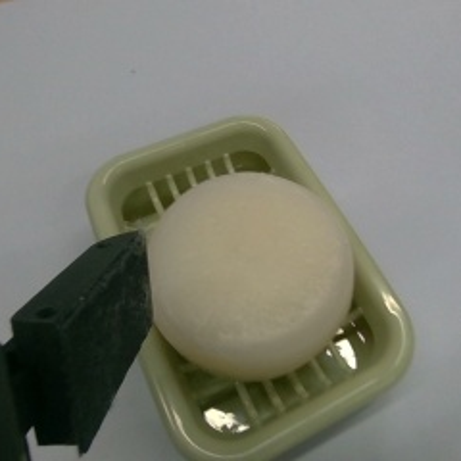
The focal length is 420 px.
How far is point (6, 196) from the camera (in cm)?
19.2
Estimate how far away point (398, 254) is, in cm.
18.5
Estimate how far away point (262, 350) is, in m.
0.118
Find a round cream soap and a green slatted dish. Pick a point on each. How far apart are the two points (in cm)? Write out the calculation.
Round cream soap: pixel (248, 271), depth ~ 12.4 cm
Green slatted dish: pixel (383, 317), depth ~ 14.1 cm
Offset across the image ~ 4.8 cm
Depth offset = 14.1 - 12.4 = 1.7 cm
Distance = sqrt(offset across the image**2 + depth offset**2) = sqrt(4.8**2 + 1.7**2) = 5.1 cm
